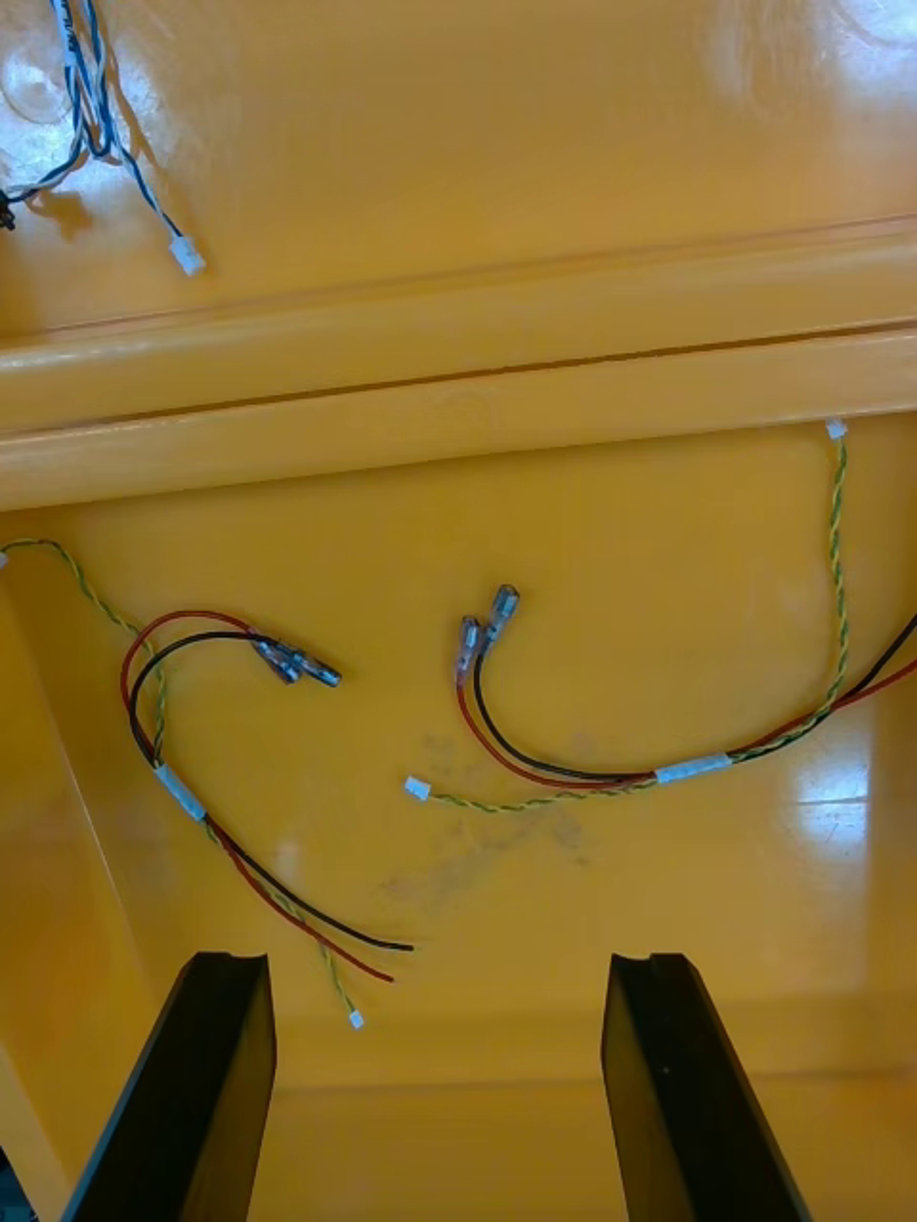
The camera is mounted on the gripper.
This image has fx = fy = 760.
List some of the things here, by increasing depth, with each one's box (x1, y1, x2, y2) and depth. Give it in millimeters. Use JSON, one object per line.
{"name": "blue and white cable", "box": [4, 0, 204, 275], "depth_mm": 184}
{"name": "red and black wire harness", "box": [455, 586, 917, 792], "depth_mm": 232}
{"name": "red and black wire harness", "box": [120, 609, 415, 983], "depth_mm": 232}

